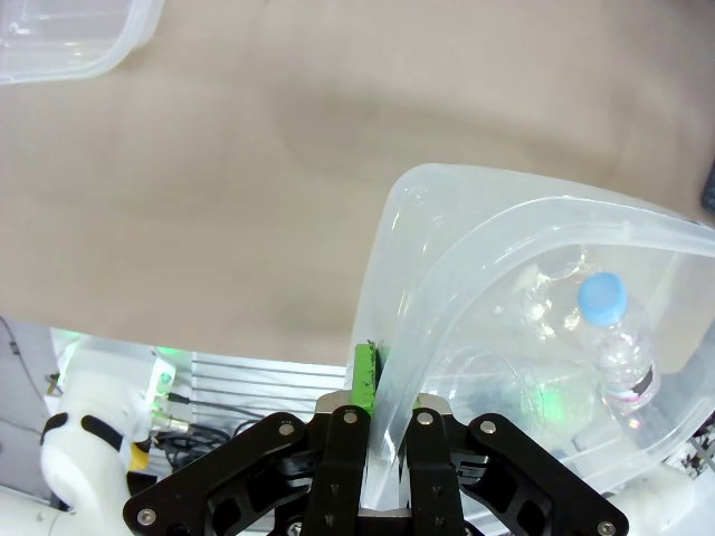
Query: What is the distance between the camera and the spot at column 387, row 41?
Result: Maybe 28.4cm.
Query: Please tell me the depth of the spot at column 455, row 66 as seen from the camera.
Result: I'd estimate 30.2cm.
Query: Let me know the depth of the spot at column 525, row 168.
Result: Approximately 35.8cm.
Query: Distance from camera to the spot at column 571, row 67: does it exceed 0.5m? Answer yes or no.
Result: no
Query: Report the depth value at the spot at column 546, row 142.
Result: Close to 34.8cm.
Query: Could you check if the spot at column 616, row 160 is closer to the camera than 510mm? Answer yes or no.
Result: yes
